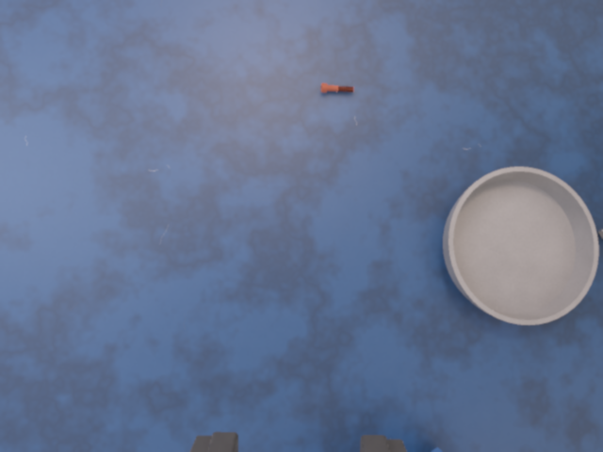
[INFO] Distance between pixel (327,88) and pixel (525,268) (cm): 13.6
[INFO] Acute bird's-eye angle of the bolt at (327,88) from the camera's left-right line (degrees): 1
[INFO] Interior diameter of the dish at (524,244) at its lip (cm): 7.3
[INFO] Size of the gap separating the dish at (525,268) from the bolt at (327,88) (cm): 7.5
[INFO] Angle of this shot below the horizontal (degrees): 81
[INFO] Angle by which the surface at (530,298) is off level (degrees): 0
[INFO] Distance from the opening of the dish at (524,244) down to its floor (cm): 1.1
